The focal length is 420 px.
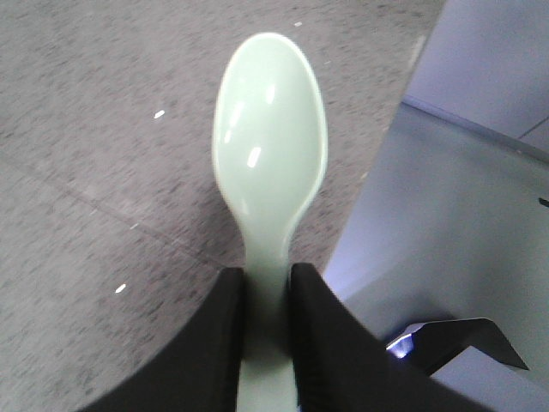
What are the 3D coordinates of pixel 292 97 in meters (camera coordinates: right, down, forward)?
(0.008, -0.026, 0.120)

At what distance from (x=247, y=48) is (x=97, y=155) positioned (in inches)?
7.47

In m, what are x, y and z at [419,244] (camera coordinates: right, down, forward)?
(0.403, 0.144, 1.091)

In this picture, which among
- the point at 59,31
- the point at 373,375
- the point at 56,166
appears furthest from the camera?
the point at 59,31

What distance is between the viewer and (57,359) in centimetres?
23.7

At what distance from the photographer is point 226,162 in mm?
123

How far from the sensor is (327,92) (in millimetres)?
302

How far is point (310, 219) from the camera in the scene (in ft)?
0.892

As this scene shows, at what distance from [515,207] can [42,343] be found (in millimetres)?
1225

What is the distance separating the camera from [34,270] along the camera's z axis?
0.829 ft

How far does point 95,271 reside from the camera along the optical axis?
253 mm

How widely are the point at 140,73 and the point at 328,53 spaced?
0.447 feet

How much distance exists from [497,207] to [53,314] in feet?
3.866

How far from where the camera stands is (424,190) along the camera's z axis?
1154 millimetres

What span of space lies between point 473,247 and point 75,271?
1.073 meters

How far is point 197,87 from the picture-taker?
0.976ft

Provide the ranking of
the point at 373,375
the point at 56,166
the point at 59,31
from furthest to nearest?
1. the point at 59,31
2. the point at 56,166
3. the point at 373,375

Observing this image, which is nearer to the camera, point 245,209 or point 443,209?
point 245,209

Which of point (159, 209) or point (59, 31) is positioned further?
point (59, 31)

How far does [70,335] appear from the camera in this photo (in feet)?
0.791

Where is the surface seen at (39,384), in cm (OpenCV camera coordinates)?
(-12.1, 10.6, 23.2)

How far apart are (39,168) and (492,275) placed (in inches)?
43.44

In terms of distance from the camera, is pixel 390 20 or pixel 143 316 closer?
pixel 143 316
